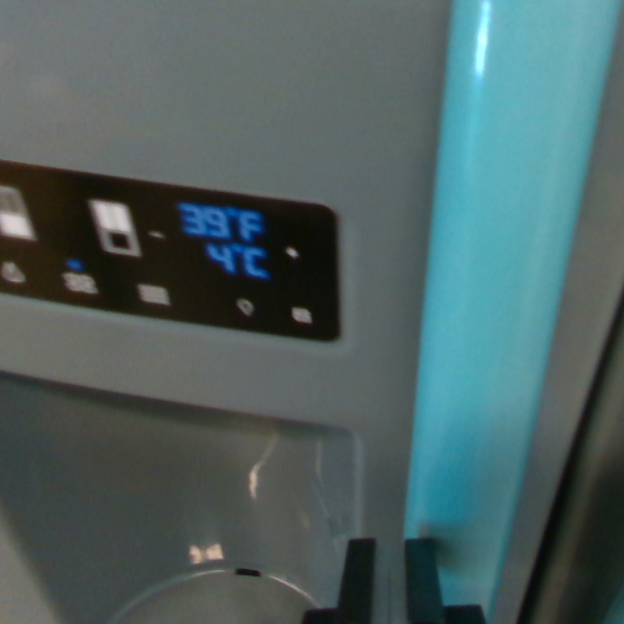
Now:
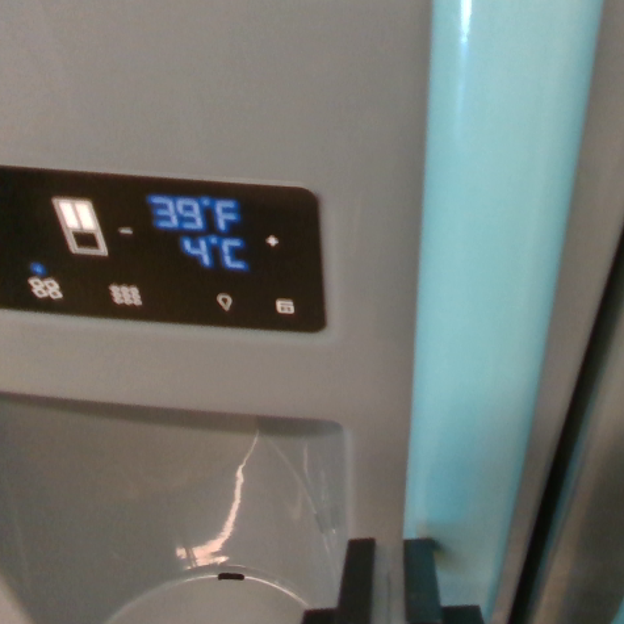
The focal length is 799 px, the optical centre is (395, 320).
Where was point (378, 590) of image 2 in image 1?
on the gripper
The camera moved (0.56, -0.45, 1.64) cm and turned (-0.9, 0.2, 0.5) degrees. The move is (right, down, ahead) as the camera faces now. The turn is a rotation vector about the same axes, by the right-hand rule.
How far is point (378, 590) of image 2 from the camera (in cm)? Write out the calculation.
In image 1: it moves with the camera, so can't triangulate
Depth ~ 12.9 cm
